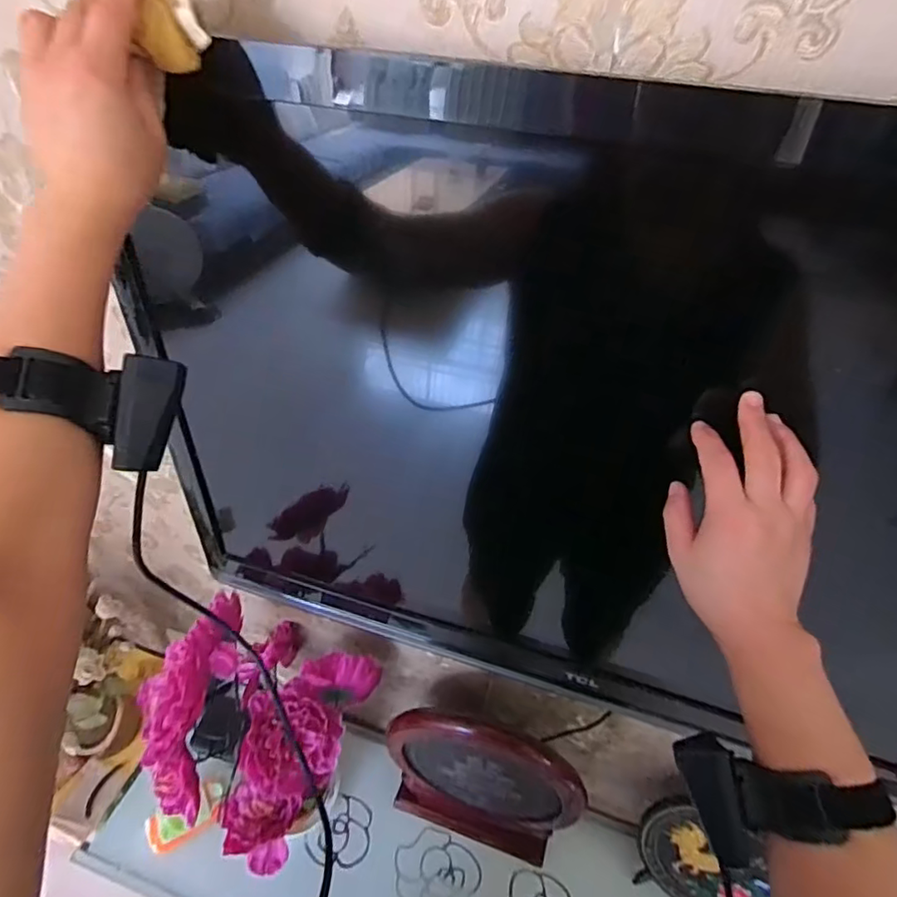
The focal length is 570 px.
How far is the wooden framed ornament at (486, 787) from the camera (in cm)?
86.4
